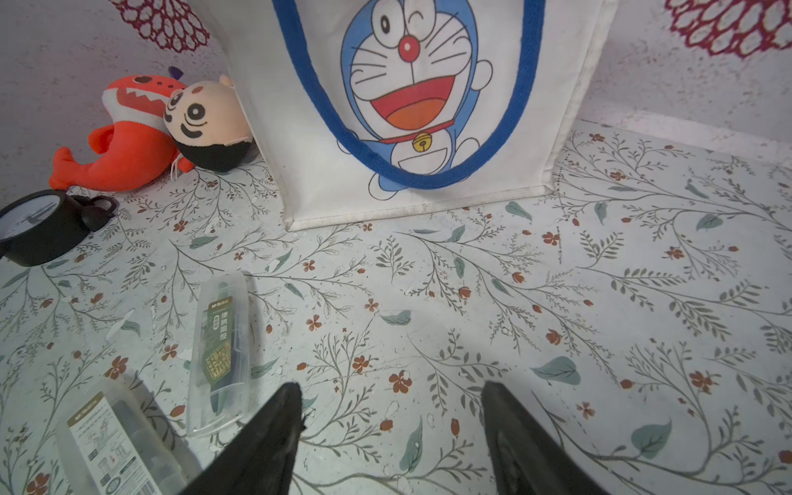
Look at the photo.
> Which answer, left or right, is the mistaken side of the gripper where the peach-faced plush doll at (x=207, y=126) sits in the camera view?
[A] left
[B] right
B
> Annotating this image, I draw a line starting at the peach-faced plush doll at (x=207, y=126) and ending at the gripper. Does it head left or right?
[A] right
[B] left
A
